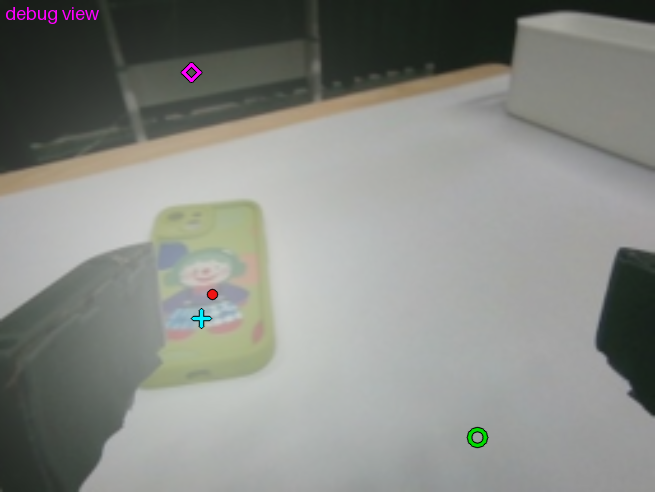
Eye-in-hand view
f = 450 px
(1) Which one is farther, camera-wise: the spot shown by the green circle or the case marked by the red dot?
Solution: The case marked by the red dot
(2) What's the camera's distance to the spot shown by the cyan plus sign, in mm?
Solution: ~238 millimetres
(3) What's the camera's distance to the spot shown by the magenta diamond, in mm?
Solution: ~1674 millimetres
